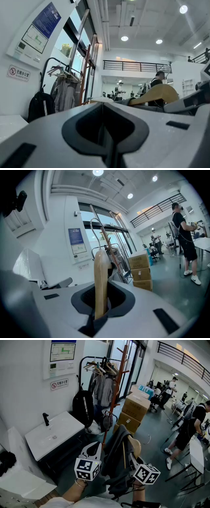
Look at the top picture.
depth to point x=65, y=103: 1.19 m
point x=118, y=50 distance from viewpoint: 5.40 m
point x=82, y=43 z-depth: 2.06 m
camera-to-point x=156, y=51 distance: 4.81 m
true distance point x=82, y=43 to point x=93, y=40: 1.80 m
